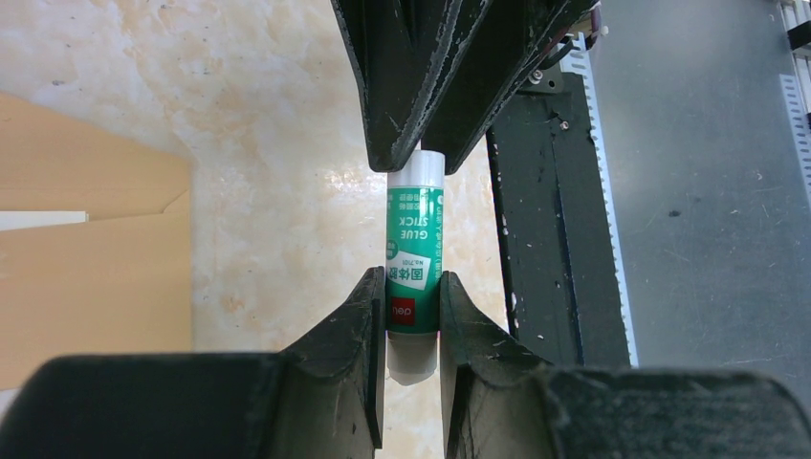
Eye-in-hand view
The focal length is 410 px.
What width must the gripper clear to close on the glue stick @ <418, 182>? Answer: 1.8 cm
Next: the glue stick @ <418, 182> or the envelope @ <94, 274>, which is closer to the camera? Answer: the glue stick
The glue stick @ <418, 182> — real length? Answer: 7.6 cm
